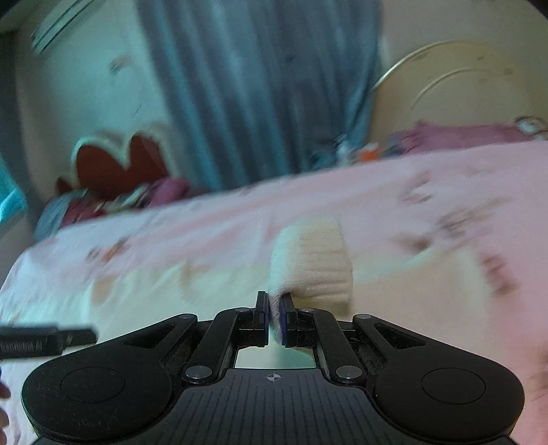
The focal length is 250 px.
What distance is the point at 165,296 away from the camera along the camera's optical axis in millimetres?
306

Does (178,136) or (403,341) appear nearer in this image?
(403,341)

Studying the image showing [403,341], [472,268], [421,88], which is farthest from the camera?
[421,88]

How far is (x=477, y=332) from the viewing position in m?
0.166

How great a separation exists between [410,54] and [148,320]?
170.7cm

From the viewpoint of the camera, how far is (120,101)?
4.499 ft

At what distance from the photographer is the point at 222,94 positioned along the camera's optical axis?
4.289 feet

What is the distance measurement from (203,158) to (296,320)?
1598 millimetres

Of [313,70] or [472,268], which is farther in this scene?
[313,70]

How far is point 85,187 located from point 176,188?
0.961m

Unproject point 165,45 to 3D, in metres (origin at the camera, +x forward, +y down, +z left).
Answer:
(1.109, -1.143, 0.642)

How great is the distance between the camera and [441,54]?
992mm

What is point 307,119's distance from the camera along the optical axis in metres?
1.352

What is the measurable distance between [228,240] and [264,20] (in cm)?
134.0

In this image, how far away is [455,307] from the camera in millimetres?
197

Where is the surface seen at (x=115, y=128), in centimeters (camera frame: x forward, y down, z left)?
(147.8, -78.7, 114.7)

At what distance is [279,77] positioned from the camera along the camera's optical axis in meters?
1.219

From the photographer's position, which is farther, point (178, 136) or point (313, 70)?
point (178, 136)

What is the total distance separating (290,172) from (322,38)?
0.850 m

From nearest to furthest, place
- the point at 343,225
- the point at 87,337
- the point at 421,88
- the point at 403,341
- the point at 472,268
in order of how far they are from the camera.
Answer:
the point at 403,341 → the point at 87,337 → the point at 472,268 → the point at 343,225 → the point at 421,88

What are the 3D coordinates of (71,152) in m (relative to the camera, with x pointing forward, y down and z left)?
(1.581, -0.712, 1.708)

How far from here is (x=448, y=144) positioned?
3.611 ft

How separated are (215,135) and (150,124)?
500mm
